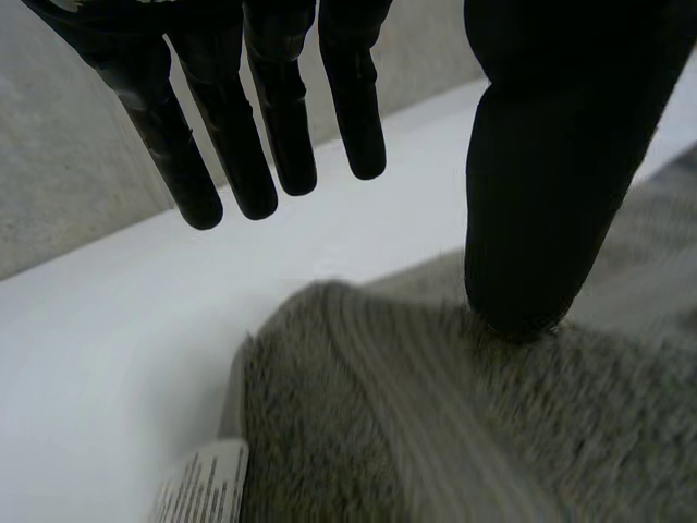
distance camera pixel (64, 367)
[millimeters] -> 286
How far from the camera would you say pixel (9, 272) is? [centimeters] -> 46.5
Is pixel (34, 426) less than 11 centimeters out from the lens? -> No.
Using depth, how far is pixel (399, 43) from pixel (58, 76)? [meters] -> 0.513
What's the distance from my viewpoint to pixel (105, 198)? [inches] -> 20.0
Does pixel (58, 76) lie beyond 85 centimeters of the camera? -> No.
